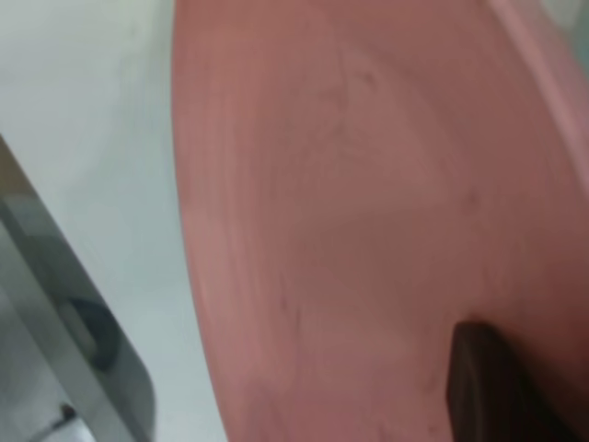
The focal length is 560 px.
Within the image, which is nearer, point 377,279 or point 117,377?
point 377,279

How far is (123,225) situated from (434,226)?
0.233 m

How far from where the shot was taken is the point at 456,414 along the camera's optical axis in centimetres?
11.9

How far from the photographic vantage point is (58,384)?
0.334 meters

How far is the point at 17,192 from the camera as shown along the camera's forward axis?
1.134ft

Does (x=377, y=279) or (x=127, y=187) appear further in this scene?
(x=127, y=187)

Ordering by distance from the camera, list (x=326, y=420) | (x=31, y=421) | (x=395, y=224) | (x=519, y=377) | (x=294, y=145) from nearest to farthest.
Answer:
(x=519, y=377), (x=395, y=224), (x=294, y=145), (x=326, y=420), (x=31, y=421)

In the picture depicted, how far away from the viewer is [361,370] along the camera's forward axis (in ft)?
0.686

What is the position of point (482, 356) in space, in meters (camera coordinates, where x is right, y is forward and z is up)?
(0.037, 0.107, -0.025)

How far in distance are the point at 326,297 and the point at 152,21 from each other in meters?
0.230

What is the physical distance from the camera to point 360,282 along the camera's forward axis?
19.8cm

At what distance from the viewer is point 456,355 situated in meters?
0.120

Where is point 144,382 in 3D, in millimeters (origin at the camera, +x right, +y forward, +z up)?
(-86, 334, -93)

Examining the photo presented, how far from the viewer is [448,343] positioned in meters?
0.164

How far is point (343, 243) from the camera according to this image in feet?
0.654

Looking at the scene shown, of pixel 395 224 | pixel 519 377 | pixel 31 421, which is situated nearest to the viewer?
pixel 519 377

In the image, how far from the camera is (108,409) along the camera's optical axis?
13.06 inches

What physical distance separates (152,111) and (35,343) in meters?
0.157

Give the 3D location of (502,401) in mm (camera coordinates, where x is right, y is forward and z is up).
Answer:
(35, 92, -29)

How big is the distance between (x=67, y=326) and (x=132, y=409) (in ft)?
0.206

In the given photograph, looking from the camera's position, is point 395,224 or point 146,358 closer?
point 395,224

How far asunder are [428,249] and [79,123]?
262 mm

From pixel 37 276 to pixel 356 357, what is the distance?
0.221 metres
